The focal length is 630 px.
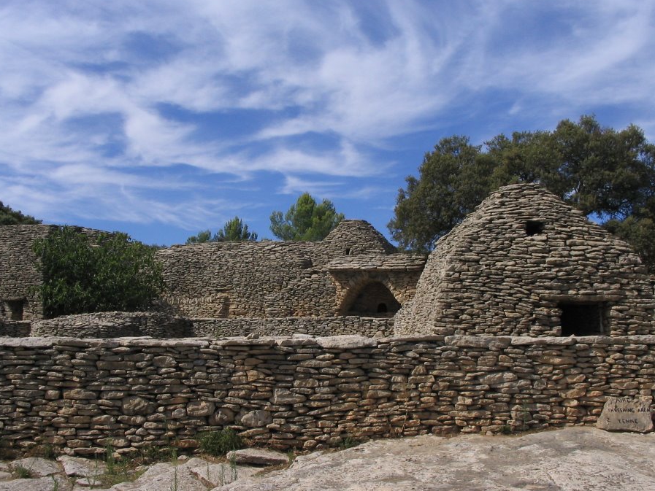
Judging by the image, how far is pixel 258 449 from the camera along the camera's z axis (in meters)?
7.02

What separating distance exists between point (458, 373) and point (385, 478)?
2.13 meters

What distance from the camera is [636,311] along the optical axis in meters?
11.2

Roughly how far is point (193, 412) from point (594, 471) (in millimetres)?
4185

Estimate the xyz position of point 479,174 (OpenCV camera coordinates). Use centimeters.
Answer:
(526, -245, 2187)

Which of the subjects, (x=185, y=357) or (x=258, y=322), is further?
(x=258, y=322)

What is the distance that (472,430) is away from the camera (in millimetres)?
7379

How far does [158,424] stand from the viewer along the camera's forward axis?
7.06 metres

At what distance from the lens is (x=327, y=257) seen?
81.0ft

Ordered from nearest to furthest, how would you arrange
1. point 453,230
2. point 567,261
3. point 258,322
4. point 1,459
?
point 1,459 < point 567,261 < point 453,230 < point 258,322

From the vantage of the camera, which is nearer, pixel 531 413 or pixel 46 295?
pixel 531 413

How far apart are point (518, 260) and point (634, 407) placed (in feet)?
13.7

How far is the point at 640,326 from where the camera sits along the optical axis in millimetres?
11132

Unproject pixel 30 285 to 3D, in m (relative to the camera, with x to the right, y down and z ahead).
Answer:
(-12.56, 1.70, 26.88)

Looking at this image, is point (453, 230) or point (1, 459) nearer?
point (1, 459)

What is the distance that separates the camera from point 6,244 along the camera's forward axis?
2821 cm

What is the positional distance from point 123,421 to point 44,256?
18.7 meters

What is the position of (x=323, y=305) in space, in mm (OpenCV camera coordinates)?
(-163, 2266, 23909)

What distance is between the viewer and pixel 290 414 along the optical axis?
7143mm

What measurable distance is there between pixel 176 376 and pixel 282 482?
80.8 inches

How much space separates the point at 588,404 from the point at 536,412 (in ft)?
2.20

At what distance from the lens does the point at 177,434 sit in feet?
23.2

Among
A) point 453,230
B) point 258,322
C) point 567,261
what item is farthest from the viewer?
point 258,322
